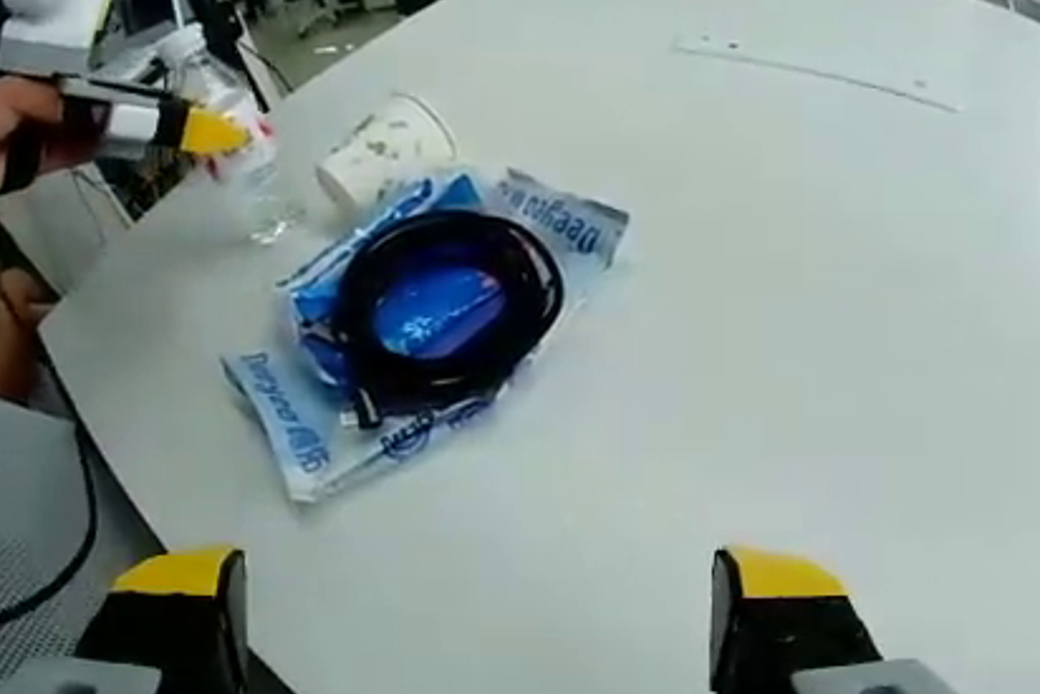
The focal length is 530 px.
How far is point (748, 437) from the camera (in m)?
0.196
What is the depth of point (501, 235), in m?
0.279
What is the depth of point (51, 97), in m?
0.221
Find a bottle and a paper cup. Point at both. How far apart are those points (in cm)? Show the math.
Bottle: at (246, 170), depth ≈ 34.1 cm
Paper cup: at (402, 142), depth ≈ 33.7 cm
Difference in the image plane ≈ 11.2 cm
Depth difference = 34.1 - 33.7 = 0.4 cm
Distance = sqrt(difference in the image plane^2 + depth difference^2) = sqrt(11.2^2 + 0.4^2) = 11.2 cm
